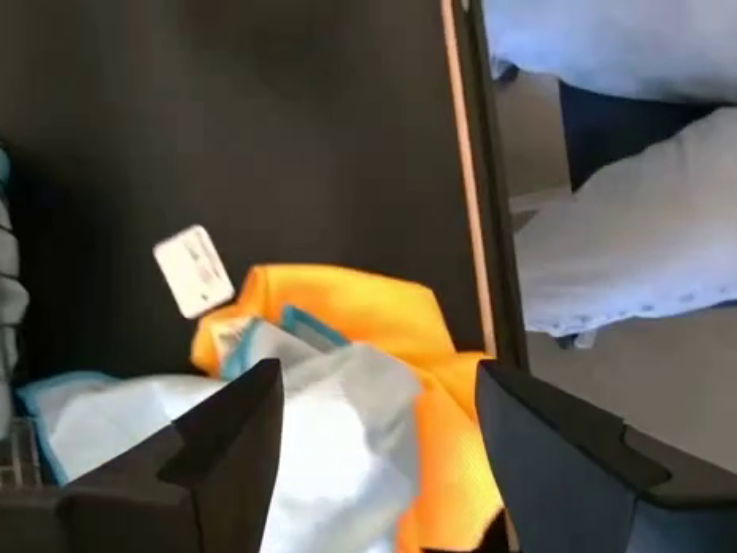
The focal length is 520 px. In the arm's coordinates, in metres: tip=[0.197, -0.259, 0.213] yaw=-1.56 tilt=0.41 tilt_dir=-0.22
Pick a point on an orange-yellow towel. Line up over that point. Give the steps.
Orange-yellow towel: pixel (369, 324)
Where the gripper would land: (322, 340)
Gap right in the image ≈ 0.028 m
Gap up in the image ≈ 0.009 m
Image right, in the arm's axes = (cos(yaw), sin(yaw)) = (cos(-1.56), sin(-1.56)) = (0.011, -1.000)
Image up, in the arm's axes = (-sin(yaw), cos(yaw)) = (1.000, 0.011)
Move = gap right · image right + gap up · image up = 0.028 · (0.011, -1.000) + 0.009 · (1.000, 0.011) = (0.009, -0.028) m
New position = tip + move = (0.197, -0.259) + (0.009, -0.028) = (0.206, -0.287) m
Distance to move = √(0.009² + (-0.028)²) = 0.029 m
Lined up before the move (within 0.02 m)? 0.029 ≥ 0.02, so no
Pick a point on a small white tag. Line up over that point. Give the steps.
Small white tag: pixel (192, 272)
Where the gripper would land: (322, 340)
Gap right in the image ≈ -0.079 m
Gap up in the image ≈ 0.042 m
Image right, in the arm's axes = (cos(yaw), sin(yaw)) = (cos(-1.56), sin(-1.56)) = (0.011, -1.000)
Image up, in the arm's axes = (-sin(yaw), cos(yaw)) = (1.000, 0.011)
Move = gap right · image right + gap up · image up = -0.079 · (0.011, -1.000) + 0.042 · (1.000, 0.011) = (0.041, 0.079) m
New position = tip + move = (0.197, -0.259) + (0.041, 0.079) = (0.238, -0.180) m
Distance to move = √(0.041² + 0.079²) = 0.089 m
Lined up before the move (within 0.02 m)? 0.089 ≥ 0.02, so no
